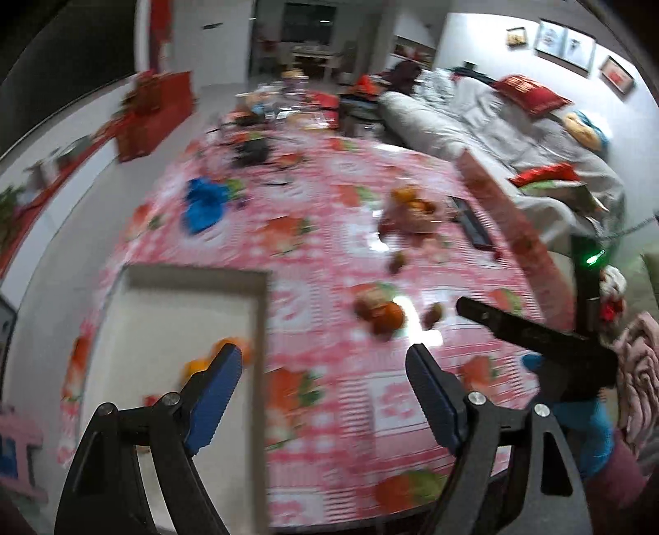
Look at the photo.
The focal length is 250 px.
- how much farther the blue cloth at pixel (204, 203) is than the white tray at pixel (193, 283): 3.5 in
- point (340, 362) vs point (414, 91) nearer: point (340, 362)
- point (326, 170) distance from viewpoint: 19.7 in
- point (259, 440) distance from lens: 7.8 in
- point (276, 393) depth (from camera): 9.1 in
